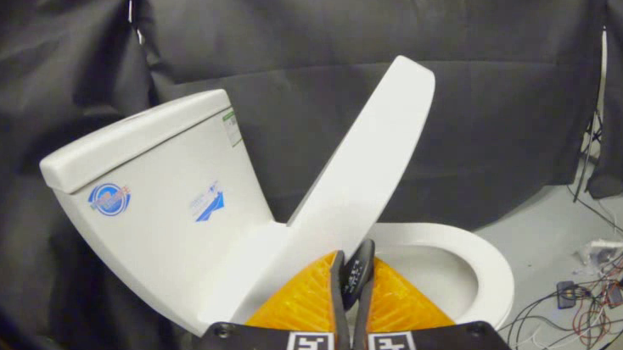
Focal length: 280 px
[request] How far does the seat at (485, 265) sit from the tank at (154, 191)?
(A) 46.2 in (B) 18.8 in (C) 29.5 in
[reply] B
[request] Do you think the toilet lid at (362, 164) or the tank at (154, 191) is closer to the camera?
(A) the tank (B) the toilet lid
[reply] B
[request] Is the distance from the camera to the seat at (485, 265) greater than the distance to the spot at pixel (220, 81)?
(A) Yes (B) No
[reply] B
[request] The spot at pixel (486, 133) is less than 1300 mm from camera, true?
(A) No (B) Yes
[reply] B
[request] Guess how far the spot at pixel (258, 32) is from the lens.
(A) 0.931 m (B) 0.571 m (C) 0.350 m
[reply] B
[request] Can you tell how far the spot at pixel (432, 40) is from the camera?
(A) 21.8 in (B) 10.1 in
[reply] A
